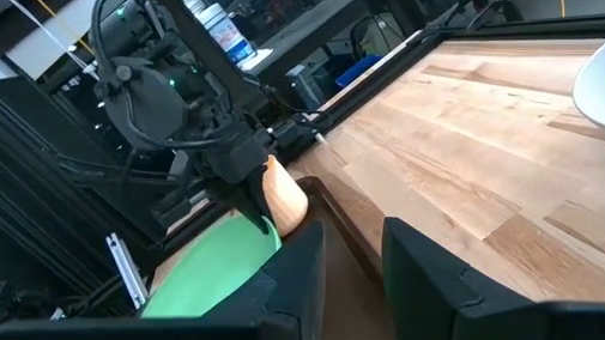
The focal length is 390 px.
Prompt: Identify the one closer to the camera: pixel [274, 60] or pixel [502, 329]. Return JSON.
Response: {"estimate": "pixel [502, 329]"}

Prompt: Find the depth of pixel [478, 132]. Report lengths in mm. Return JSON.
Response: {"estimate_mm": 445}

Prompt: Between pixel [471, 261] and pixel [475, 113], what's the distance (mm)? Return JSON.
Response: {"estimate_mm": 239}

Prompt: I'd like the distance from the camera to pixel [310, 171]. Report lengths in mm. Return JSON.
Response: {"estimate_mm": 672}

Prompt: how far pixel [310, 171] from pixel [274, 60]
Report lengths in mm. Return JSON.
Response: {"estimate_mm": 503}

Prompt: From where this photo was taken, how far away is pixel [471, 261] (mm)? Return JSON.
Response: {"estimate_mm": 313}

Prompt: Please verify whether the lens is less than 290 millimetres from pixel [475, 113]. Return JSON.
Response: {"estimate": false}

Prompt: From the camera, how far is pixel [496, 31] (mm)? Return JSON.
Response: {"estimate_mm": 614}

